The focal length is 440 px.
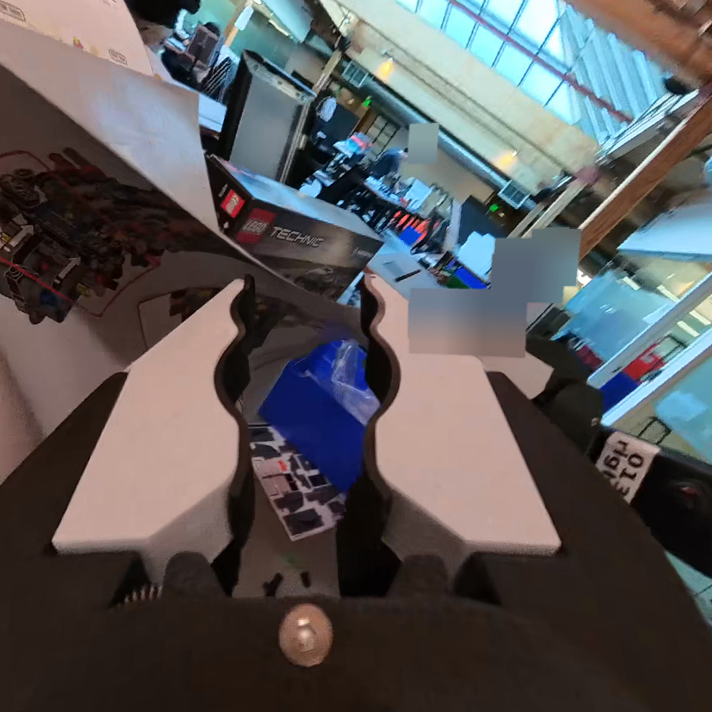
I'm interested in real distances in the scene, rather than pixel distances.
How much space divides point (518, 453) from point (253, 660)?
52 mm

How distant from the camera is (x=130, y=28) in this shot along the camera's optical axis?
0.224 meters

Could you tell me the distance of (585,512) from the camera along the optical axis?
7.2 centimetres

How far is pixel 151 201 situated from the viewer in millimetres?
145

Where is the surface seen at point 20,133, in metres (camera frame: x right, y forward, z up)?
(-0.099, 0.116, 0.066)

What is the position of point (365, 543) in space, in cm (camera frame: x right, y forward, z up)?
(0.6, 49.7, -19.9)

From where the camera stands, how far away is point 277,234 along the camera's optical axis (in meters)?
0.473

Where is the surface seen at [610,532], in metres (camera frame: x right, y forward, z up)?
(0.035, 0.070, -0.025)

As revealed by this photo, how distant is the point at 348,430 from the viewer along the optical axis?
570 millimetres

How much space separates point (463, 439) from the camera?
0.267 feet

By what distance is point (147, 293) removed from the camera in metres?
0.186

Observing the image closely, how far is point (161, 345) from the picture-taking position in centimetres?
9.6

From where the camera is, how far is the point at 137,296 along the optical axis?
0.183 m
